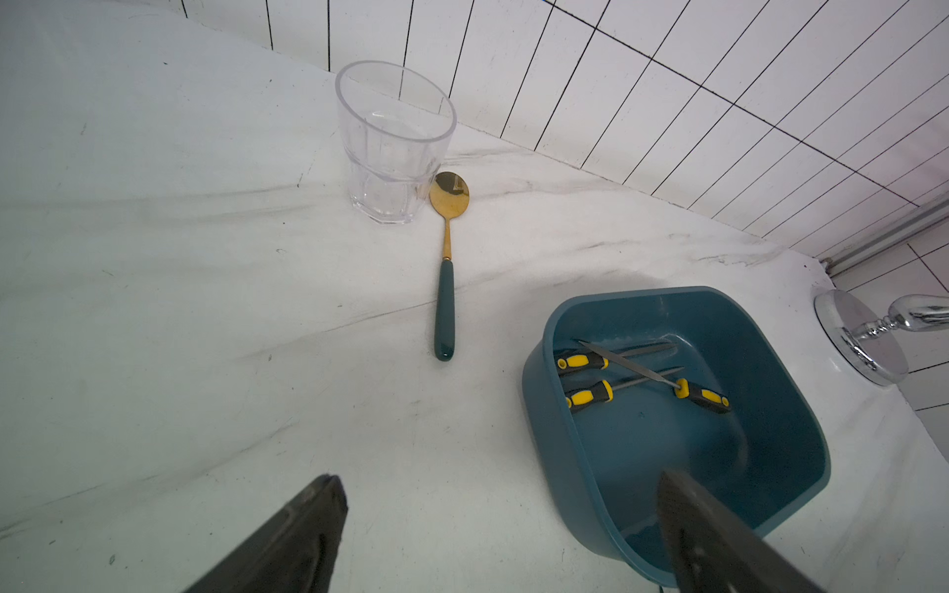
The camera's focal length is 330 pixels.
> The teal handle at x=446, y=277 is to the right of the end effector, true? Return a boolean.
False
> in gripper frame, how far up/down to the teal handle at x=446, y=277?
Down: 2.3 cm
